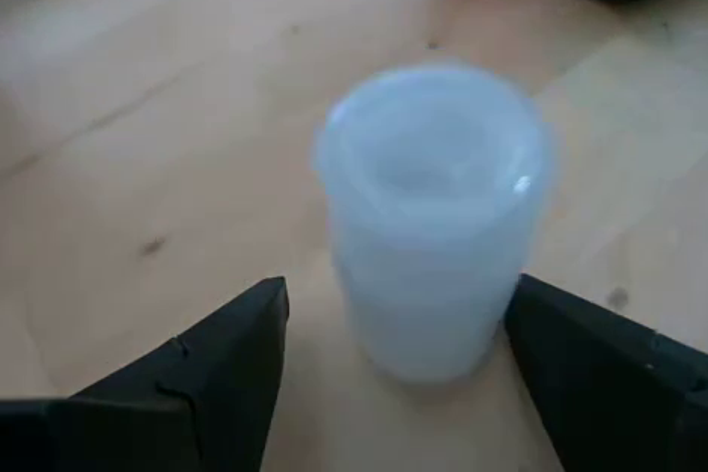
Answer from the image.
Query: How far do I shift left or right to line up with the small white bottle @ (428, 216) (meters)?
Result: right: 0.001 meters
